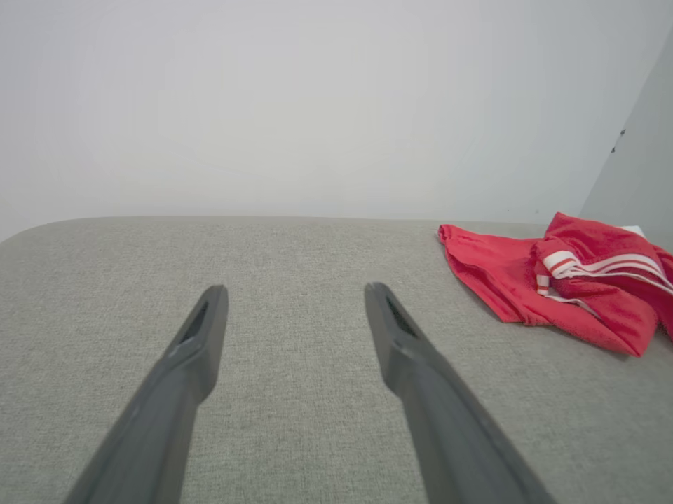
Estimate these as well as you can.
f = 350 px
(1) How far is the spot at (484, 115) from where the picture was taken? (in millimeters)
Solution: Roughly 594 mm.
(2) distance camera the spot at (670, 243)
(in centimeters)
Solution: Roughly 52.0 cm.
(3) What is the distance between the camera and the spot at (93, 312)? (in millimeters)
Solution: Roughly 273 mm.
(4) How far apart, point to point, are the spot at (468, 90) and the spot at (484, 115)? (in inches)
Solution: Roughly 2.1 in.
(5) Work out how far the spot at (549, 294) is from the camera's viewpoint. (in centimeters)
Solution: Roughly 34.7 cm.
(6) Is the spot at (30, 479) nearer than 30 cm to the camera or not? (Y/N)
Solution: Y.
